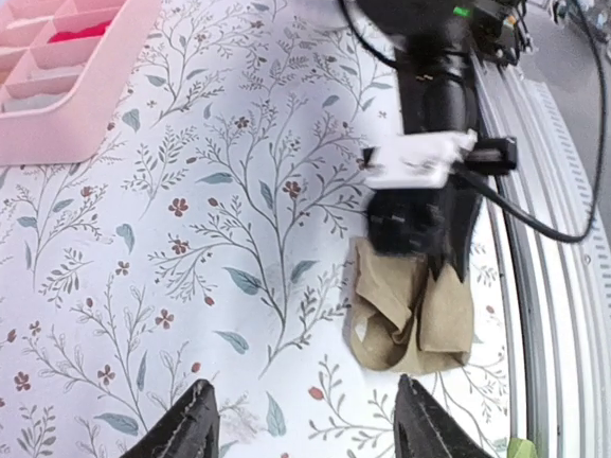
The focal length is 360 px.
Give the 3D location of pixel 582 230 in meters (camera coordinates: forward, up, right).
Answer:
(0.310, -0.005, 0.299)

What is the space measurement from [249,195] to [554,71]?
1.715 ft

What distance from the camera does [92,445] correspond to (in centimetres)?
19.4

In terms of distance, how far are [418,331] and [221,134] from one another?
240mm

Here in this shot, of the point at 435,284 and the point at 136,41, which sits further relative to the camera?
the point at 136,41

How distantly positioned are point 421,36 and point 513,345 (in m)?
0.268

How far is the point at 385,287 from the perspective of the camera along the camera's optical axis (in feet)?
0.806

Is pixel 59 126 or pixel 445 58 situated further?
pixel 59 126

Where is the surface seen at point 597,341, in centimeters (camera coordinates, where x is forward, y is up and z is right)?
(25.5, -11.1, 27.7)

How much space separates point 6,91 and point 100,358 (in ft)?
0.891

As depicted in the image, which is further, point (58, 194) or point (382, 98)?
point (382, 98)

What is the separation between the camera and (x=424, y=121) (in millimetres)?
207

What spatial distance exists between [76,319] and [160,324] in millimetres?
71

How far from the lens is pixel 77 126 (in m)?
0.253

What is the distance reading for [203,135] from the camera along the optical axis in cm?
32.0

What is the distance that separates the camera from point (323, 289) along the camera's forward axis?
0.869 feet

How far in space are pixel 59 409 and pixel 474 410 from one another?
0.309 m

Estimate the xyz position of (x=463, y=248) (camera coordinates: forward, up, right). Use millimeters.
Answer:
(228, -14, 106)

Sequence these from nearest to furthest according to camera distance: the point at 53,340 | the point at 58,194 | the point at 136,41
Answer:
the point at 53,340 → the point at 58,194 → the point at 136,41

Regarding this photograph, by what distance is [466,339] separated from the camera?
0.225 meters

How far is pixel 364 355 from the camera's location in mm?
243

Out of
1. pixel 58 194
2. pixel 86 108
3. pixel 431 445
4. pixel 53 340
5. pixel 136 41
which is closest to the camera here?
pixel 431 445

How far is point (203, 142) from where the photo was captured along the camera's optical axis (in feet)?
1.038
